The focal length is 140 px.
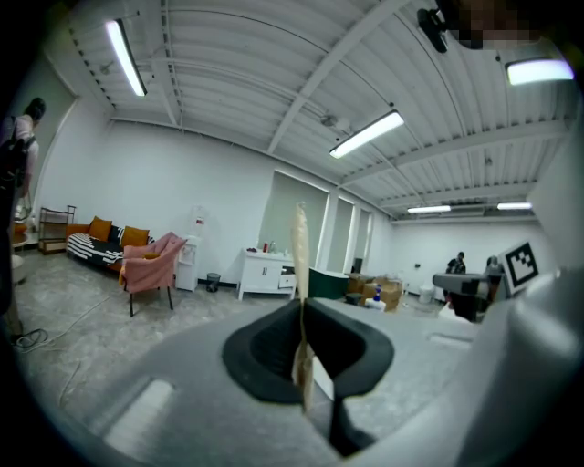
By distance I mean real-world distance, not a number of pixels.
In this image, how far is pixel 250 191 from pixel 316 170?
145.6 cm

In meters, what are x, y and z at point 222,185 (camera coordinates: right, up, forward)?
(-1.343, 0.808, 2.194)

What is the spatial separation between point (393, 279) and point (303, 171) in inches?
123.19

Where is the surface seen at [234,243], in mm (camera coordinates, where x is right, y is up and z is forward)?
(-1120, -211, 2312)

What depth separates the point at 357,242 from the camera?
382.5cm

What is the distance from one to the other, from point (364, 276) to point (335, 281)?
915mm

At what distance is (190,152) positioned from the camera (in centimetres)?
188.6

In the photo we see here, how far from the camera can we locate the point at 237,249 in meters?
2.33

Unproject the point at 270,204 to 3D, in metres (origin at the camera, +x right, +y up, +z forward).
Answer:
(-0.548, 0.527, 2.679)

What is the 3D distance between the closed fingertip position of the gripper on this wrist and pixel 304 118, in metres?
2.25

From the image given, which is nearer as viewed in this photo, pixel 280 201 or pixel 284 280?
pixel 284 280

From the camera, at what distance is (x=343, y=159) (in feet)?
7.96

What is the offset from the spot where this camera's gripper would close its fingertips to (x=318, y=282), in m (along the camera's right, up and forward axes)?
(0.353, -0.880, 2.301)

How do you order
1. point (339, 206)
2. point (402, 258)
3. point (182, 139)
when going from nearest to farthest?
point (182, 139) < point (339, 206) < point (402, 258)

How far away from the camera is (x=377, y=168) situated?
2.27 meters

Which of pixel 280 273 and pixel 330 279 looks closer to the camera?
pixel 280 273

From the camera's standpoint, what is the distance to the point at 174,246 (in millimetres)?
1190

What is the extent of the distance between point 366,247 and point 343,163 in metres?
2.67

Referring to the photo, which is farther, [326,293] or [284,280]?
[326,293]

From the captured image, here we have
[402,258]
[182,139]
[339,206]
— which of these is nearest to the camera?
[182,139]

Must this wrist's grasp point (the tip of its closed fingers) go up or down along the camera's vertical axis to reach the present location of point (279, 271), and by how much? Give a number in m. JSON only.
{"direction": "down", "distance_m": 0.606}

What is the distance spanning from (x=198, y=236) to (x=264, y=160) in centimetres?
187.1

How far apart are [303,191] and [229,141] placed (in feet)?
6.05

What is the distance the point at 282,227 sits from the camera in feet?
9.22

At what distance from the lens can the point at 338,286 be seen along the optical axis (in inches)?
105.63

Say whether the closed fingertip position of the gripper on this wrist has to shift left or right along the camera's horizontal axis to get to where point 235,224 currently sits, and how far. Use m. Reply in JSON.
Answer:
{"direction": "left", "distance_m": 1.114}

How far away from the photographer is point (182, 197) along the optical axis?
1.88 metres
